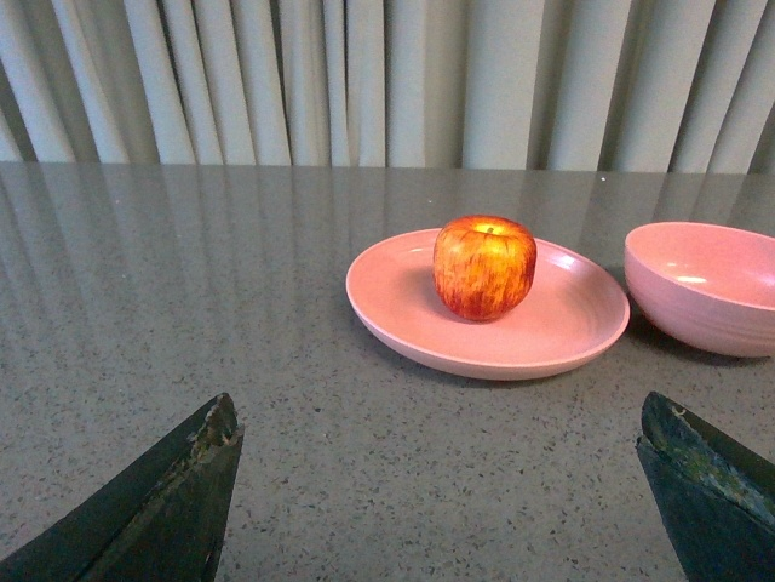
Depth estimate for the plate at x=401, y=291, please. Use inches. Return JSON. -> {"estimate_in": 15}
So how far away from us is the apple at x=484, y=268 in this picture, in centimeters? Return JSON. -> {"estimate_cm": 30}
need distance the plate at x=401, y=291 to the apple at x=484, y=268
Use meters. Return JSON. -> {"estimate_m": 0.08}
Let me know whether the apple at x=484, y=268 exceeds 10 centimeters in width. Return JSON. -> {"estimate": false}
